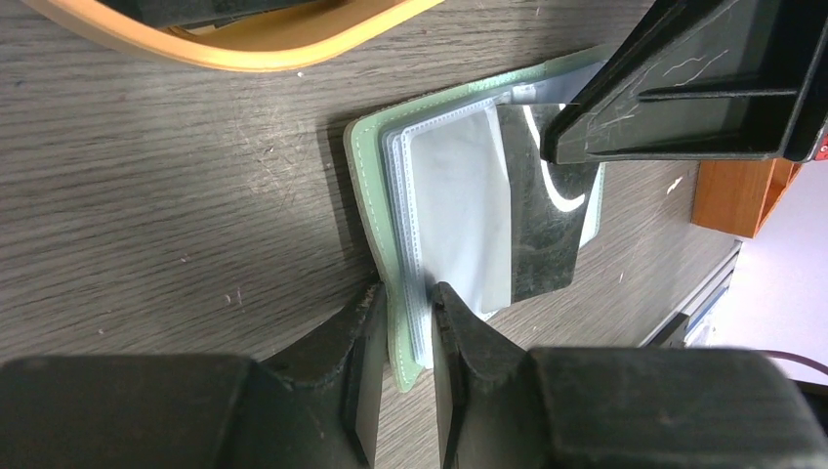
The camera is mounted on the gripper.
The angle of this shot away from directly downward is 45°.
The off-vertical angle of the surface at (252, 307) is 90°.
